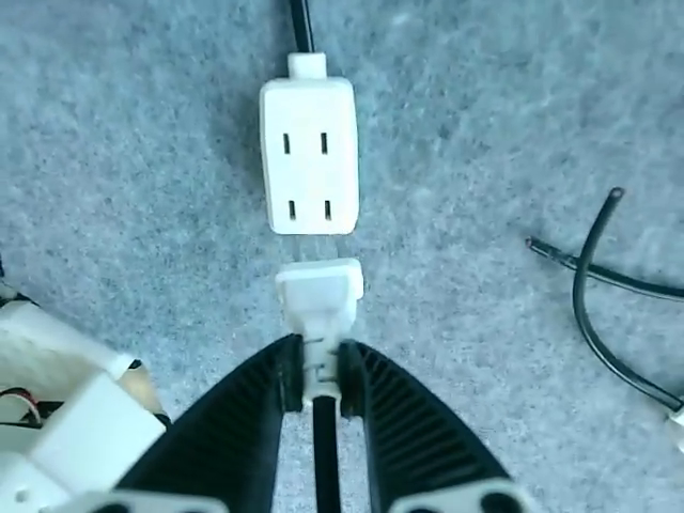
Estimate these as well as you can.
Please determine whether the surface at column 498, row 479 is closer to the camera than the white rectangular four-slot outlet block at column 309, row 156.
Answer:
Yep.
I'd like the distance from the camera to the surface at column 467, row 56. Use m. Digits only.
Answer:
0.151
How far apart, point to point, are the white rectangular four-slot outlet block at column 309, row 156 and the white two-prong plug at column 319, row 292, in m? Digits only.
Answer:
0.044
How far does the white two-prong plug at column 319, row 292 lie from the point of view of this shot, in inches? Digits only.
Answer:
5.5
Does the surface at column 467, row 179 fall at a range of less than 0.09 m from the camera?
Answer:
Nope.
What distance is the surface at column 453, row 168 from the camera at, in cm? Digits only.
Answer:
16.7
